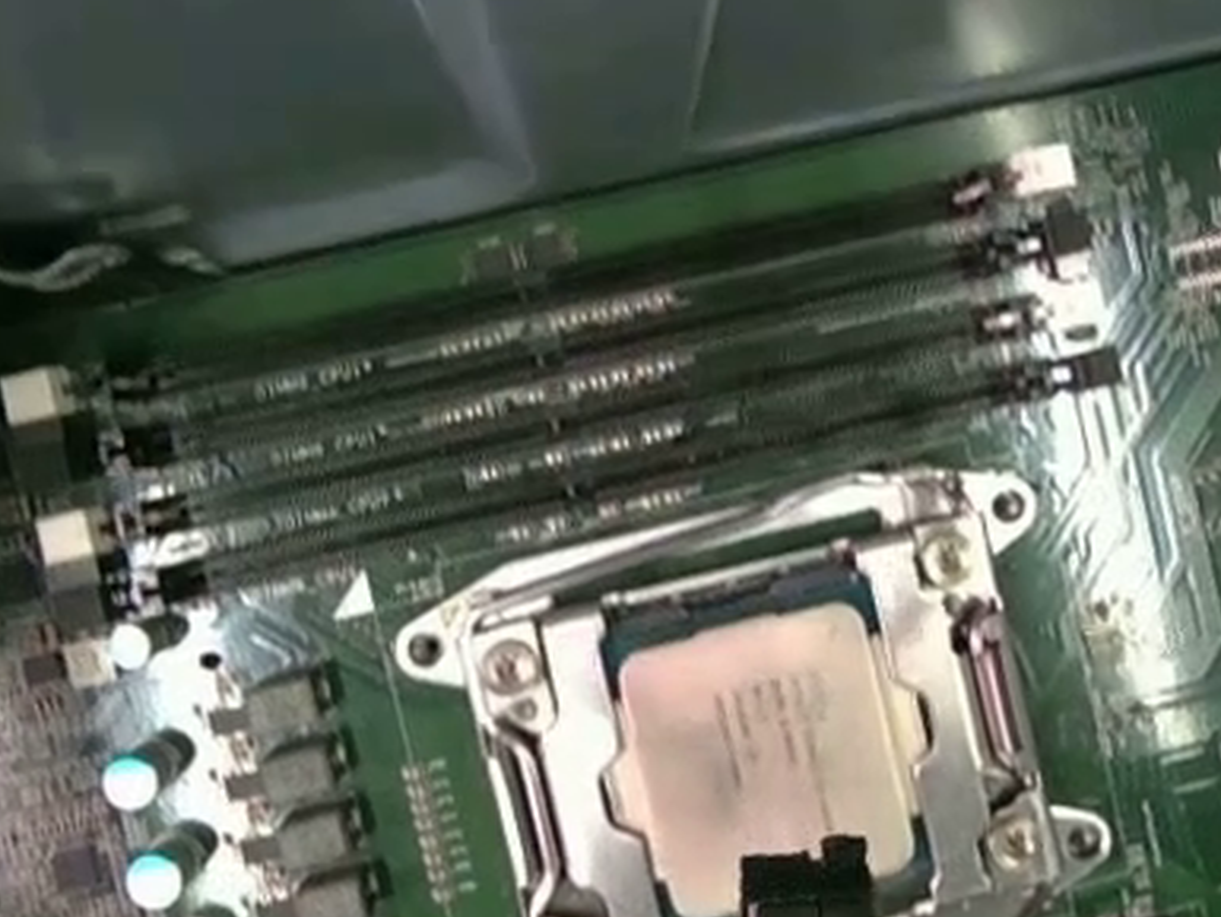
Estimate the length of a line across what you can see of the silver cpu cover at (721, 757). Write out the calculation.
Actual span ≈ 8.2 cm
Edge pixels: (503, 812), (1017, 684)
Span in the image = √((1017 − 503)² + (812 − 684)²) = 530 px
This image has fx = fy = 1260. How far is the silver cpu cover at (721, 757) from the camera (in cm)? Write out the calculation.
Distance = focal length × actual span / span in the image = 1260 × 8.2 / 530 = 19.5 cm
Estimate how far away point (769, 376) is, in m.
0.197
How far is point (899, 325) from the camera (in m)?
0.198
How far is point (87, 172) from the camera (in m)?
0.138
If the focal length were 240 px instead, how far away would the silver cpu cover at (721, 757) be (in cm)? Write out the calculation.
Distance = focal length × actual span / span in the image = 240 × 8.2 / 530 = 3.7 cm
